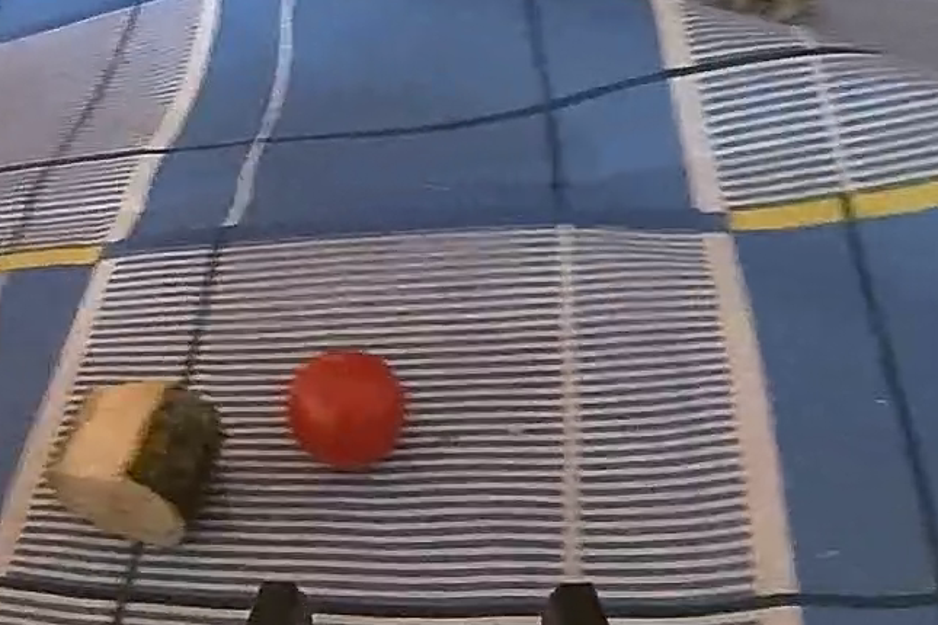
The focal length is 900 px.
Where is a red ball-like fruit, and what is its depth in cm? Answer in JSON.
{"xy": [346, 406], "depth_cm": 18.0}
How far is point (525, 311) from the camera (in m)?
0.211
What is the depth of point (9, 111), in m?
0.318
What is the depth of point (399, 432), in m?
0.185
